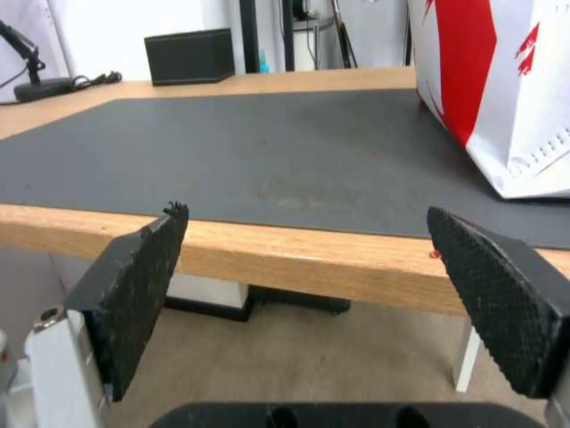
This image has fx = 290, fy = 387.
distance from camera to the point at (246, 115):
50.2 cm
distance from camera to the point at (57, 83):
81.3 cm
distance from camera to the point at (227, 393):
103.4 cm
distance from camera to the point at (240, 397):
101.9 cm
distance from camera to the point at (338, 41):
263.8 cm
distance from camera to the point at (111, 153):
41.5 cm
